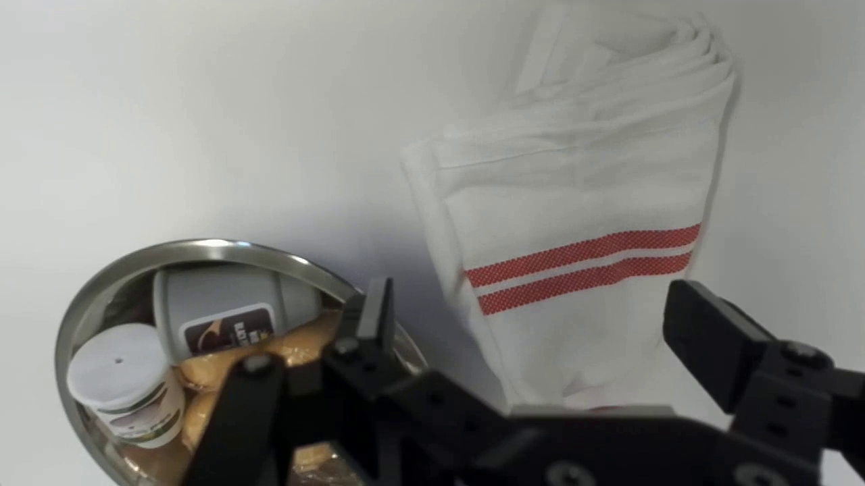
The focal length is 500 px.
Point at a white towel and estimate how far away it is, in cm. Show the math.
Pixel: (559, 183)
Edges: (405, 167), (698, 231)
Apparent size = √((698 - 405)² + (231 - 167)²) = 300 px
Real size ≈ 14.4 cm
Depth = focal length × real size / apparent size = 500 × 14.4 / 300 = 24.0 cm
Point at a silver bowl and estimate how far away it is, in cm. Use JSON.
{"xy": [106, 298], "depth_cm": 23.8}
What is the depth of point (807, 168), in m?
0.233
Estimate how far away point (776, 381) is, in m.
0.098
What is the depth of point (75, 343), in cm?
24.5
